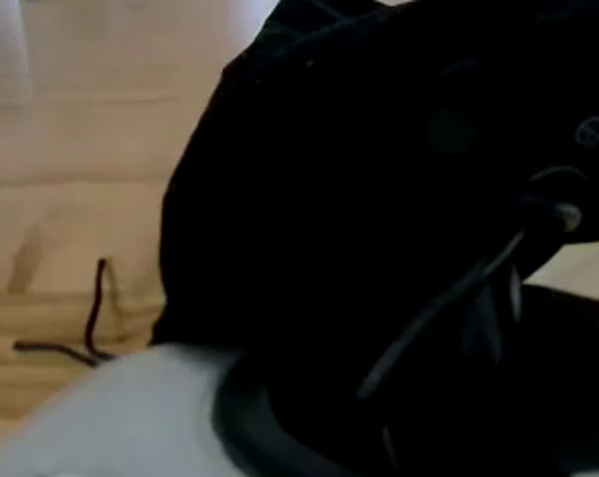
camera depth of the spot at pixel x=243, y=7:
24.3 cm
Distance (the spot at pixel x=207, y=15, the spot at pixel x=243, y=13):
3.2 cm
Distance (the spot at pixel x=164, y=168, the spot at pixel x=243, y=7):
19.1 cm
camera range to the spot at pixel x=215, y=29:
22.1 cm
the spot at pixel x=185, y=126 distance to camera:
17.2 cm
